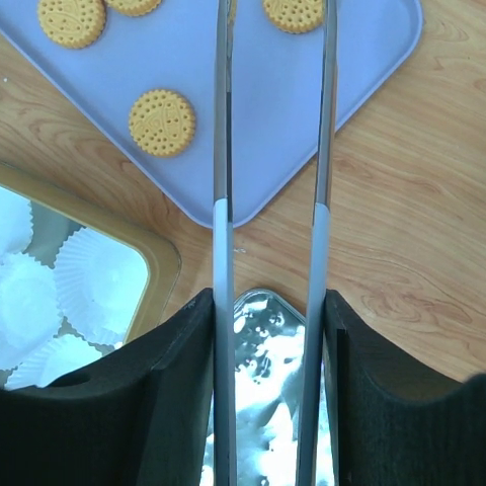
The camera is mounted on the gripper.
Prompt: Are my finger tips less than 52 cm off from the lilac tray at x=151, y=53?
Response: yes

Prompt: Need the left-right offset of the cookie at x=162, y=120 wrt the fingertips. Give it in centimeters. No need to be exact.
Response: left: 9 cm

Prompt: How far off is the cookie at x=162, y=120 from whoever took this picture? Give it in centimeters. No need to be exact.
Response: 31 cm

